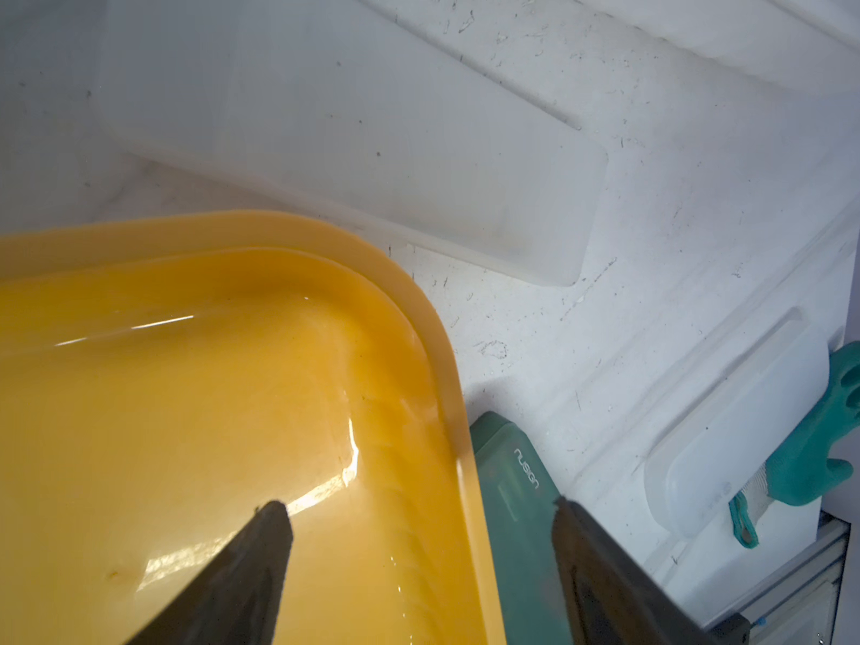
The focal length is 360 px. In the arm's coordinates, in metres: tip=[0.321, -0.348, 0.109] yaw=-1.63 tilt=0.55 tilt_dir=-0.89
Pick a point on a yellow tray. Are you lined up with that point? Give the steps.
Yellow tray: pixel (142, 418)
Spot straight below the gripper: (361, 421)
Error right in the picture ≈ -0.080 m
Error up in the picture ≈ 0.010 m
Picture right, in the arm's axes = (cos(yaw), sin(yaw)) = (cos(-1.63), sin(-1.63)) = (-0.059, -0.998)
Picture up, in the arm's axes = (-sin(yaw), cos(yaw)) = (0.998, -0.059)
Move = error right × picture right + error up × picture up = -0.080 × (-0.059, -0.998) + 0.010 × (0.998, -0.059) = (0.015, 0.079) m
New position = tip + move = (0.321, -0.348) + (0.015, 0.079) = (0.336, -0.269) m
Distance to move = √(0.015² + 0.079²) = 0.080 m
Lined up (within 0.02 m)? 0.080 ≥ 0.02, so no
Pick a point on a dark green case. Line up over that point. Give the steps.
Dark green case: pixel (518, 502)
Spot straight below the gripper: (361, 421)
Error right in the picture ≈ 0.078 m
Error up in the picture ≈ -0.050 m
Picture right, in the arm's axes = (cos(yaw), sin(yaw)) = (cos(-1.63), sin(-1.63)) = (-0.059, -0.998)
Picture up, in the arm's axes = (-sin(yaw), cos(yaw)) = (0.998, -0.059)
Move = error right × picture right + error up × picture up = 0.078 × (-0.059, -0.998) + (-0.050) × (0.998, -0.059) = (-0.055, -0.075) m
New position = tip + move = (0.321, -0.348) + (-0.055, -0.075) = (0.266, -0.423) m
Distance to move = √((-0.055)² + (-0.075)²) = 0.093 m
Lined up before moving (within 0.02 m)? 0.093 ≥ 0.02, so no
